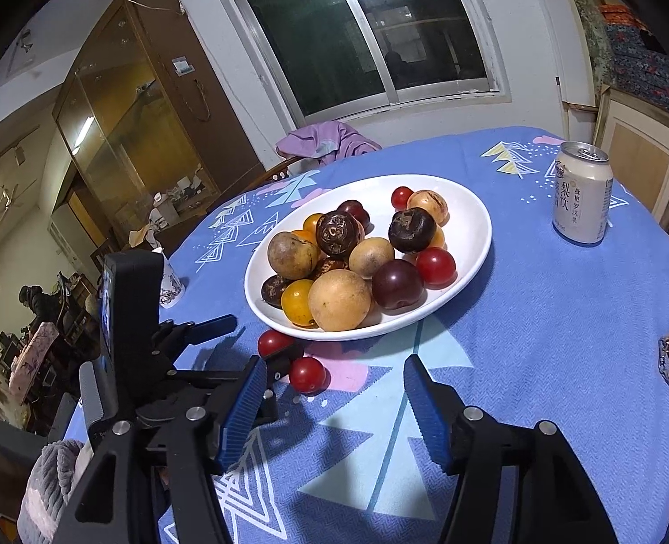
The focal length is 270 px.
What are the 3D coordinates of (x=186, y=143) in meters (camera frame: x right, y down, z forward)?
(-0.670, -0.595, 1.011)

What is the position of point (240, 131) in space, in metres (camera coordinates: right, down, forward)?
(-0.515, -0.784, 1.307)

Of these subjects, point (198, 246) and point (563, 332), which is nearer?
point (563, 332)

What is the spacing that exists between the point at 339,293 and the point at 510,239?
186mm

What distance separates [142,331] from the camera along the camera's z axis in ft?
0.373

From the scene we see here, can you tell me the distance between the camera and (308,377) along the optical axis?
0.180 m

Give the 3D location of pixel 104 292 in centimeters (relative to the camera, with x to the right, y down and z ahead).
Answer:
(-13.3, 0.9, 11.5)

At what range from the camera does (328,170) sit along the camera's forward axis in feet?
1.765

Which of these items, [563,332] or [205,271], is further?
[205,271]

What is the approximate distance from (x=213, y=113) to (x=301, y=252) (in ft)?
4.325

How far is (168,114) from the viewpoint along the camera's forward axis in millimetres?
955

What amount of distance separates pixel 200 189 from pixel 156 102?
585 millimetres

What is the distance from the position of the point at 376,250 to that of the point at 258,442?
18.0 cm

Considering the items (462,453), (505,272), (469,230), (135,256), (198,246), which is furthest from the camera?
(198,246)

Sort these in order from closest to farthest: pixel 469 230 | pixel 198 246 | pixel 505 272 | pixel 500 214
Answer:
pixel 505 272, pixel 469 230, pixel 500 214, pixel 198 246

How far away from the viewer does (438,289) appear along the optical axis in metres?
0.207

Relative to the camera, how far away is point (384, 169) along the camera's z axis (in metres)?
0.451

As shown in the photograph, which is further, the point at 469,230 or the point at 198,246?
the point at 198,246

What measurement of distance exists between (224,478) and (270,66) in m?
1.652

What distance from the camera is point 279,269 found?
231 mm

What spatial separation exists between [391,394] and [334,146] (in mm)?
1027

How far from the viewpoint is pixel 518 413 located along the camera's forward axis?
0.394 ft

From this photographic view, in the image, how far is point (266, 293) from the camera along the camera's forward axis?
25.2 cm
